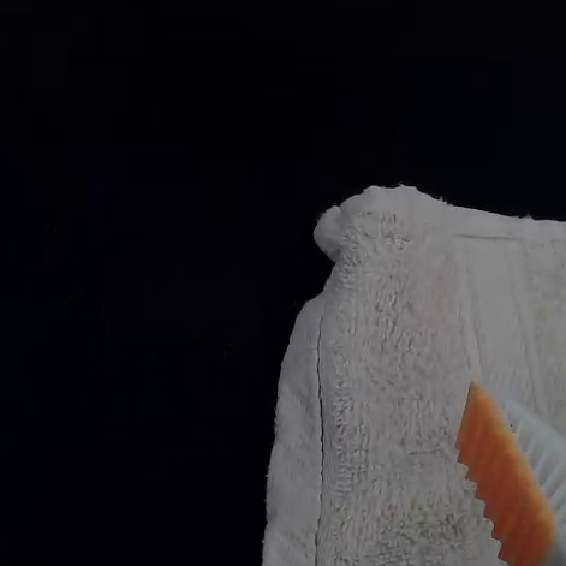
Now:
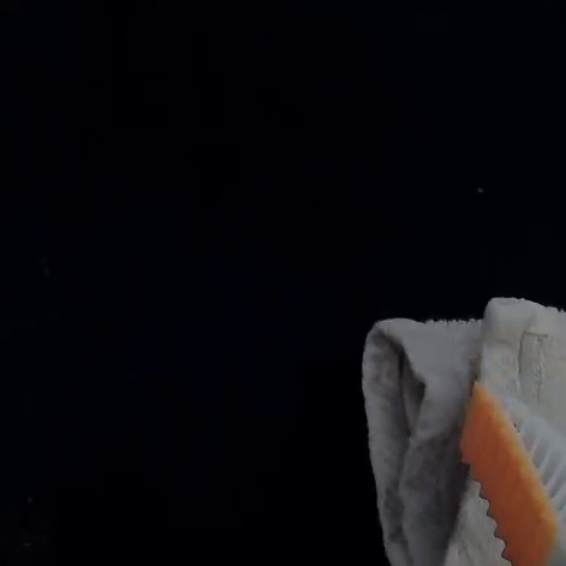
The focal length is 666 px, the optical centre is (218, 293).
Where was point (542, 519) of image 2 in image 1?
on the gripper
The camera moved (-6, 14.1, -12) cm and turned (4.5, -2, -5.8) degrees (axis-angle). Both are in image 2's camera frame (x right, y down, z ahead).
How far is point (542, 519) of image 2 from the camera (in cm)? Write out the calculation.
In image 1: it moves with the camera, so can't triangulate
Depth ≈ 7.6 cm
